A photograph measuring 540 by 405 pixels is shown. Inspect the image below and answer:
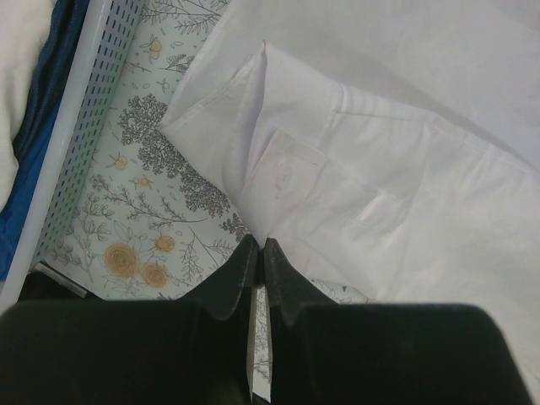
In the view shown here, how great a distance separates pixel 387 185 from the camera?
0.315 metres

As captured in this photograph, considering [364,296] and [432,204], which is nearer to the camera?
[432,204]

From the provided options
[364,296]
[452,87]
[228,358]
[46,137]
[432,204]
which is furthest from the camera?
[364,296]

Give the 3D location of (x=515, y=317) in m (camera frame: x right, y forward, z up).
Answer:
(0.265, 0.343, -0.118)

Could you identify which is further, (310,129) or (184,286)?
(184,286)

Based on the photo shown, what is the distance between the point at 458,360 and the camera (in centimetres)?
3.0

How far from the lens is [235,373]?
2.41 inches

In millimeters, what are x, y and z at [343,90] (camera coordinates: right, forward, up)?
(71, 292, 102)

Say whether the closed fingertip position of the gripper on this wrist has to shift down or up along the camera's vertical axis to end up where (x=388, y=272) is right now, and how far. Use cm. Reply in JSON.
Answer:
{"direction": "down", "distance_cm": 4.8}

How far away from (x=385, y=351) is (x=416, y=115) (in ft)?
1.017

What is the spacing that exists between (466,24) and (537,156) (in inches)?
5.05

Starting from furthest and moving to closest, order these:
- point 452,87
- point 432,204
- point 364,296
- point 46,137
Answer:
point 364,296 > point 432,204 > point 452,87 > point 46,137

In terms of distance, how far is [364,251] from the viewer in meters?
0.322

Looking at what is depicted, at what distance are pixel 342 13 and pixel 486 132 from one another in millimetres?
162

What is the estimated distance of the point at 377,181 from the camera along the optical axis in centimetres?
31.4

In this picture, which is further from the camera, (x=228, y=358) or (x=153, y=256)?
(x=153, y=256)

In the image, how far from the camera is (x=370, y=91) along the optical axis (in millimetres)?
290

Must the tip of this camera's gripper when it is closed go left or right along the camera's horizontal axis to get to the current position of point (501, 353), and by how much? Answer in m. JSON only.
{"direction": "right", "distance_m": 0.024}

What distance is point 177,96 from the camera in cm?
31.1

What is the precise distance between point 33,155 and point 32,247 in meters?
0.071

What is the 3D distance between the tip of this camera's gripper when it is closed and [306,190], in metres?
0.167

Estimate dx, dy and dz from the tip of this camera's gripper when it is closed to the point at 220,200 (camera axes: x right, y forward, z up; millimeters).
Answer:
(-41, 179, 23)

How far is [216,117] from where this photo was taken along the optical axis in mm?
299

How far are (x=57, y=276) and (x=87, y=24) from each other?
290mm

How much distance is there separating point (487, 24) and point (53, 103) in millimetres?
339

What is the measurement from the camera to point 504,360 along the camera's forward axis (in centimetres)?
3.1

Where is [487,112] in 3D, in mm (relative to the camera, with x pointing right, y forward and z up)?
(192, 281, 80)
